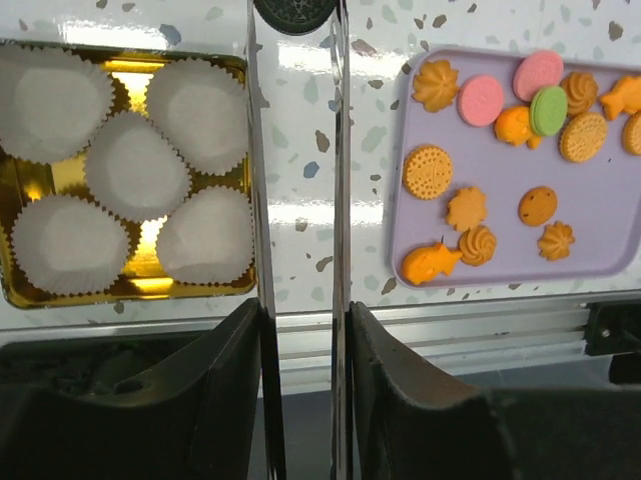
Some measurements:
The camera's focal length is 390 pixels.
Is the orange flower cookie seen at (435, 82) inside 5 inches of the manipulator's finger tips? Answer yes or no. No
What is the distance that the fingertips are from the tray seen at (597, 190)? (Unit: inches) 16.1 inches
